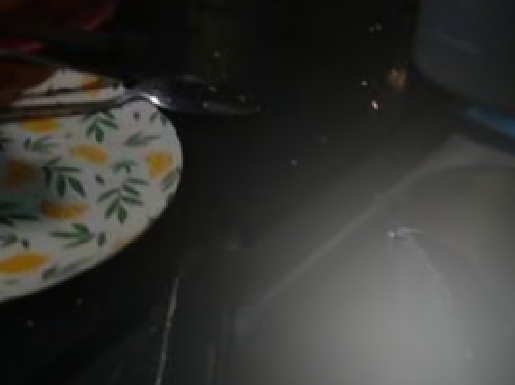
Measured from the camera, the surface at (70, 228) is 11.4 in away.
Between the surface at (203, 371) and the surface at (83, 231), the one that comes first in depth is the surface at (203, 371).
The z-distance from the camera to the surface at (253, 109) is 15.4 in.
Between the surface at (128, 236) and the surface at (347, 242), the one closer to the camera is the surface at (128, 236).
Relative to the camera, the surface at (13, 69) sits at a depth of 15.2 in.
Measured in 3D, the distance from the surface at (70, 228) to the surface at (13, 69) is 5.5 in.
